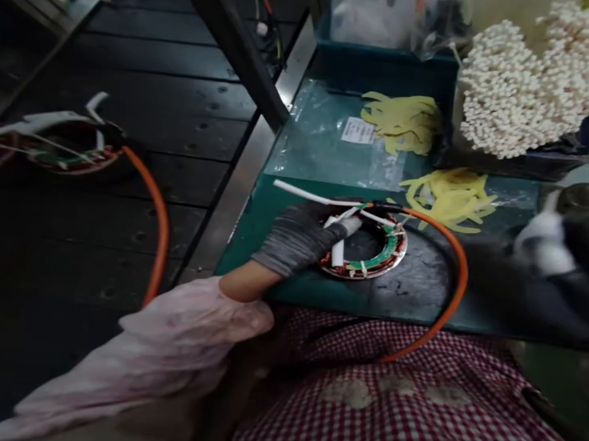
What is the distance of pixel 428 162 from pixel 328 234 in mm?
238

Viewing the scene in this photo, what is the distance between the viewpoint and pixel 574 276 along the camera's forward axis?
5.22 inches

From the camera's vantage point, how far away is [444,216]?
31.2 centimetres

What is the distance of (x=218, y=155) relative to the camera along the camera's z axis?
452 mm

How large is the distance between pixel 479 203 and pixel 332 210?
0.710ft

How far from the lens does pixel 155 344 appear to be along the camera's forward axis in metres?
0.247

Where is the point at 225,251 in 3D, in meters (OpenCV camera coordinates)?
(-0.089, 0.057, 0.378)

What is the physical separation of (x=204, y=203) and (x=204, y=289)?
0.669ft

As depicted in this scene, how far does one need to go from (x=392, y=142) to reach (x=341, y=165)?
0.314 ft

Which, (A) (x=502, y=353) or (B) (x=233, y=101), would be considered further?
(B) (x=233, y=101)

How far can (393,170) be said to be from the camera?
361 mm

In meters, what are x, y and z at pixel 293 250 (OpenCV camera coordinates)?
(0.000, 0.040, 0.255)

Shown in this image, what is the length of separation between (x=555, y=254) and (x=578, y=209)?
22.3cm

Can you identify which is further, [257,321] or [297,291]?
[297,291]

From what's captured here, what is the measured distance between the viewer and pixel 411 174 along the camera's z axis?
0.353 metres

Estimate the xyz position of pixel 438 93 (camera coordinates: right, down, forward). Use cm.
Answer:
(22.0, -26.1, 37.2)

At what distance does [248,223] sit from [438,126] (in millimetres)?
346

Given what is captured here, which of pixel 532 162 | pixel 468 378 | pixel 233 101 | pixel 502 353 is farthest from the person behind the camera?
pixel 233 101

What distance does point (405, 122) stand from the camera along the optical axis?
37.7 centimetres

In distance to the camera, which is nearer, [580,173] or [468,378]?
[468,378]

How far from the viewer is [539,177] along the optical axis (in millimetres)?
295

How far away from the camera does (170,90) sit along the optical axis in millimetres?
540

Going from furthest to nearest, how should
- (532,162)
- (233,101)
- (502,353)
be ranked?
(233,101), (502,353), (532,162)
